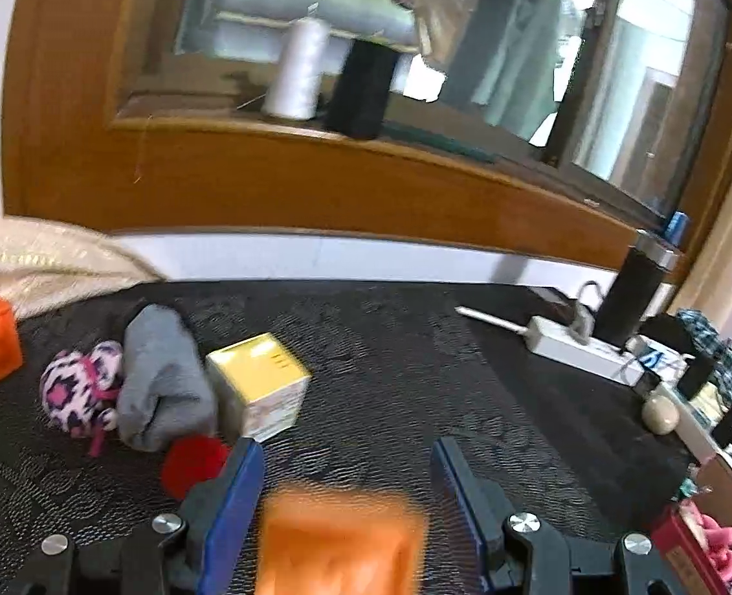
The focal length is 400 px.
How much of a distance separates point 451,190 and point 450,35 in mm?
627

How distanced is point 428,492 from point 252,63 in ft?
1.565

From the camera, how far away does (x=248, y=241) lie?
40.1cm

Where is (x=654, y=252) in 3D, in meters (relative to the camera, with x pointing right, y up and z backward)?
(0.388, 0.073, -0.434)

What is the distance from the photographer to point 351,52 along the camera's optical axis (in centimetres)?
33.8

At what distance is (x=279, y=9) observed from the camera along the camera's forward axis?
0.415m

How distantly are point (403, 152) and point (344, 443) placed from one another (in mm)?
309

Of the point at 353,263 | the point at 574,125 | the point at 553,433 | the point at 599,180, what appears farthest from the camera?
the point at 599,180

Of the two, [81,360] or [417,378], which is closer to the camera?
[81,360]

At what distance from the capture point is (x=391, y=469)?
252 mm

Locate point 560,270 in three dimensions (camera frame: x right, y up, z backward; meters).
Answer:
(0.363, 0.057, -0.684)

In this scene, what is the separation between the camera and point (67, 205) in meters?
0.285

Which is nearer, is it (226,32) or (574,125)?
(226,32)

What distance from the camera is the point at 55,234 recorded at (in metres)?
0.276

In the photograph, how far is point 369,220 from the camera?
0.451 m

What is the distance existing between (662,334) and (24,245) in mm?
1098

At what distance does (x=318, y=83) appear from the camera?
359 millimetres

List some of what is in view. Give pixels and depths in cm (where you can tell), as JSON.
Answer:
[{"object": "red ball", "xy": [193, 466], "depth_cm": 17.9}, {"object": "black patterned table", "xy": [406, 352], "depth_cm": 36.8}, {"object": "pink spotted plush", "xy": [82, 388], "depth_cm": 18.8}, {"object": "blurred orange moulded block", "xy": [337, 573]}, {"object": "yellow box", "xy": [257, 382], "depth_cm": 21.7}, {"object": "grey sock", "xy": [162, 379], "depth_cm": 17.5}]
